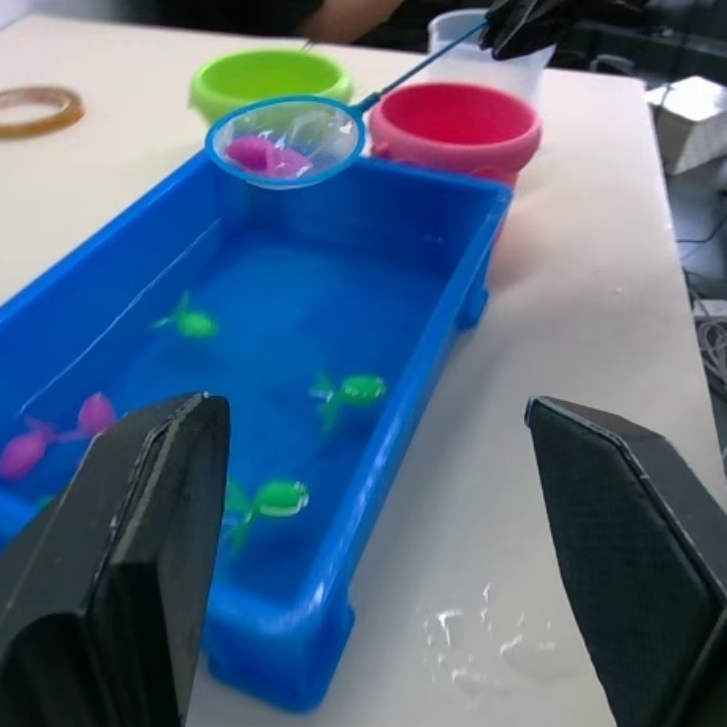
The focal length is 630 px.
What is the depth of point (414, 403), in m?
0.26
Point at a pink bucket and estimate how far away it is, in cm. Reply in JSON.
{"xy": [460, 127], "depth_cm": 44.8}
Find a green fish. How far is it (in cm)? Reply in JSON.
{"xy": [192, 323], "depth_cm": 36.2}
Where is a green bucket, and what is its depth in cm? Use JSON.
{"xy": [238, 79], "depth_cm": 48.2}
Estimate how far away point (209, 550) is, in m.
0.08
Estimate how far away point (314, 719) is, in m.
0.23
